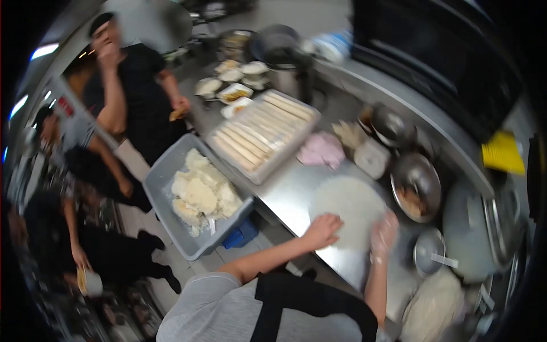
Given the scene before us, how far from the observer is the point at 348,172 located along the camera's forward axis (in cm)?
58.3

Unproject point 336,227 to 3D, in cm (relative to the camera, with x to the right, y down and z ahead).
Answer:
(18.3, 14.5, 47.6)

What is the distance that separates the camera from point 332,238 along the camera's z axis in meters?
0.47

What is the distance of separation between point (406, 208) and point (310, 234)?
1.050ft

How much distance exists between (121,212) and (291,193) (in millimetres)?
2164

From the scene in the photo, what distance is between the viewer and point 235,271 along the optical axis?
342mm

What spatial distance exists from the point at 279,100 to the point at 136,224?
6.364ft

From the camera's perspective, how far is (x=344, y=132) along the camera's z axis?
2.076 feet

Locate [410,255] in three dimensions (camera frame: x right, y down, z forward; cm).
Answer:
(44.6, 25.5, 40.0)

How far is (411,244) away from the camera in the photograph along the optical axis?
0.41 m

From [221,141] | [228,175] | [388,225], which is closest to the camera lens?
[388,225]

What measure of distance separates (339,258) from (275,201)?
0.28 m

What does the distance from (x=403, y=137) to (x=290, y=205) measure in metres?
0.43

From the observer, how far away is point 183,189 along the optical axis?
2.495 feet

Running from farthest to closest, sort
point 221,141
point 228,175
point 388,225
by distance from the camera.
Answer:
point 228,175
point 221,141
point 388,225

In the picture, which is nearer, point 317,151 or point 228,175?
point 317,151

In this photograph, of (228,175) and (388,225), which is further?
(228,175)

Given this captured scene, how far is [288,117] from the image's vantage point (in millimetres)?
604

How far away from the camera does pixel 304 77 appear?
0.66m

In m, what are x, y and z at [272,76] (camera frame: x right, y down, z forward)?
(-0.005, -0.449, 0.681)

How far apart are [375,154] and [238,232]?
0.70 metres

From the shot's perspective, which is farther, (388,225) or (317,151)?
(317,151)

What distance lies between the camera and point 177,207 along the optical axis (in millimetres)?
790
